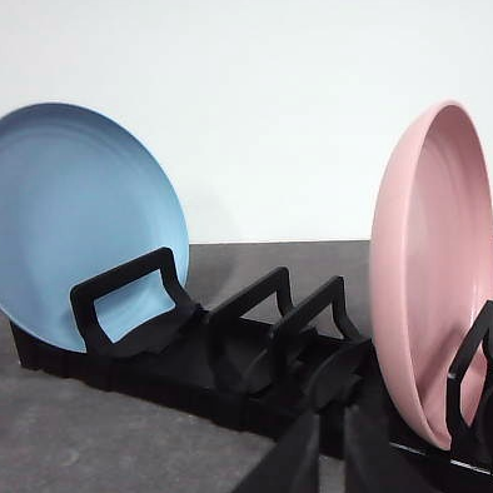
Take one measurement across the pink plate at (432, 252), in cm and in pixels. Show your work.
Actual size: about 17.0 cm
Edge pixels: (432, 108), (432, 443)
Size in the image = 443 - 108 = 335 px
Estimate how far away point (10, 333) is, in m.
0.511
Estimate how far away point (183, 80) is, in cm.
67.5
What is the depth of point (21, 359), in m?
0.454
